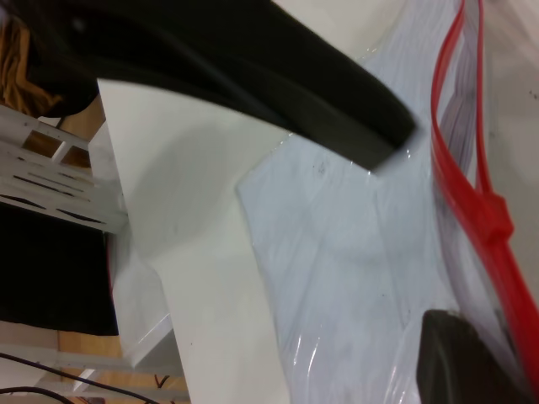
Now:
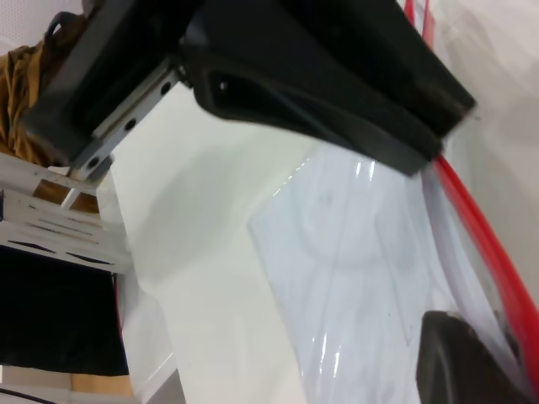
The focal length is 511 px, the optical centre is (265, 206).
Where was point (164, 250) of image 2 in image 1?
[163, 218]
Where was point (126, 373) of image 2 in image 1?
[116, 333]
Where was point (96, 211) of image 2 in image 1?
[88, 166]
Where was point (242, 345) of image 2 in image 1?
[247, 329]
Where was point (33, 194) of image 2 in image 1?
[22, 146]
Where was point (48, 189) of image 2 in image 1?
[38, 141]
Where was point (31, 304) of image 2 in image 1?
[19, 260]
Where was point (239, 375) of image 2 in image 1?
[243, 361]
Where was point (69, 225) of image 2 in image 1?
[60, 180]
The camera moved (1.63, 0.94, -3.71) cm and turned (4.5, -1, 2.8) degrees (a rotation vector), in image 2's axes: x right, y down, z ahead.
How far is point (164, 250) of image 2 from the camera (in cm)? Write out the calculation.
In image 1: (163, 218)
Lens distortion: small
With the camera's turn undone = (163, 218) rotated by (-4.5, 1, -2.8) degrees = (173, 263)
Disparity in y = 263 − 250 = 13 px
Pixels from centre = 263 − 206 = 57 px
Depth = (focal length × move down − pixels from centre × move ahead) ÷ disparity = (511 × 0.94 − 57 × (-3.71)) ÷ 13 = (480.34 − (-211.47)) ÷ 13 = 691.81 ÷ 13 = 53.2 cm
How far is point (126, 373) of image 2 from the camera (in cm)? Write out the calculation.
In image 1: (116, 333)
Lens distortion: small
With the camera's turn undone = (116, 333) rotated by (-4.5, 1, -2.8) degrees = (130, 383)
Disparity in y = 383 − 373 = 10 px
Pixels from centre = 383 − 206 = 177 px
Depth = (focal length × move down − pixels from centre × move ahead) ÷ disparity = (511 × 0.94 − 177 × (-3.71)) ÷ 10 = (480.34 − (-656.67)) ÷ 10 = 1137.01 ÷ 10 = 113.7 cm
